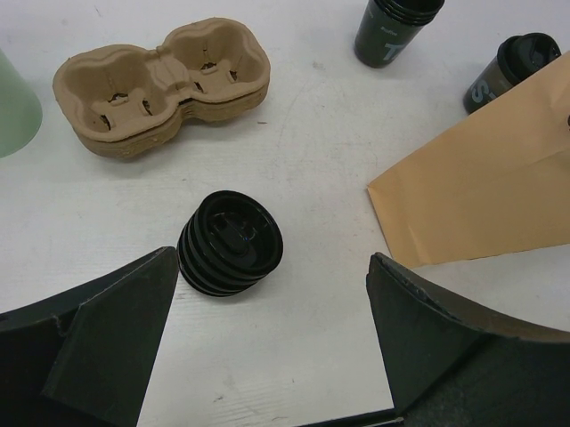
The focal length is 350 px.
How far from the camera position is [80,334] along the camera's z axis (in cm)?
8.0

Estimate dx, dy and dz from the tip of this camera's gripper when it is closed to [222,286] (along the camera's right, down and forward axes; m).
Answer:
(-0.050, 0.046, 0.167)

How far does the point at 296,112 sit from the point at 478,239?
270 mm

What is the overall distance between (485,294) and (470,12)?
19.10 inches

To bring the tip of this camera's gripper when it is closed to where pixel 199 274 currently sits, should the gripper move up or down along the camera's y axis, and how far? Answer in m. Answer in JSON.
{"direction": "down", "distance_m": 0.033}

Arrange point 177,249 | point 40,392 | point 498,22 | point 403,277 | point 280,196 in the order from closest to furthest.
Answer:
1. point 40,392
2. point 403,277
3. point 177,249
4. point 280,196
5. point 498,22

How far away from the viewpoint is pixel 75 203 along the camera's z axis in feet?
1.212

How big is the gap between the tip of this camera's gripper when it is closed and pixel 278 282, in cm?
24.3

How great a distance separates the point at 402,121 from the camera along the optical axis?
1.614ft

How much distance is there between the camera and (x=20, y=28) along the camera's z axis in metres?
0.419

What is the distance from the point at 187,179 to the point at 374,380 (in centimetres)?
30.4

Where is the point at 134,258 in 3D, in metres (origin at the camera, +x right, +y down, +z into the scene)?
(-0.155, 0.043, 0.364)

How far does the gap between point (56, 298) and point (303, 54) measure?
48.4 cm

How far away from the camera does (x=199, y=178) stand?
406 mm

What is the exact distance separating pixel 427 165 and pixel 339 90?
207 millimetres

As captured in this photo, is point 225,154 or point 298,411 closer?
point 298,411

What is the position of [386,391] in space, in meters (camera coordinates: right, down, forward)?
(0.111, 0.187, 0.373)

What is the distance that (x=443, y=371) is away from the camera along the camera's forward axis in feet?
0.253

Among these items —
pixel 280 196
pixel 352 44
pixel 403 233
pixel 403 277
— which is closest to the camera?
pixel 403 277

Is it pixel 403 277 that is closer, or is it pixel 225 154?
pixel 403 277

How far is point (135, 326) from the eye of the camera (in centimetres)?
10.9

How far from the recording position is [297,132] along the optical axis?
17.77 inches

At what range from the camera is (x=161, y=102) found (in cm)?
36.3

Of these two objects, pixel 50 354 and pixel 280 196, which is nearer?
pixel 50 354

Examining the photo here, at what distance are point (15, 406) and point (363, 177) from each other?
424mm

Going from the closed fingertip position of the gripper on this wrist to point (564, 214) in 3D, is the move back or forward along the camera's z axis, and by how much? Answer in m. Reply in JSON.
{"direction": "forward", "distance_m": 0.093}

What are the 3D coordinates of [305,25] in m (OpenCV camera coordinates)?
(0.032, -0.284, 0.512)
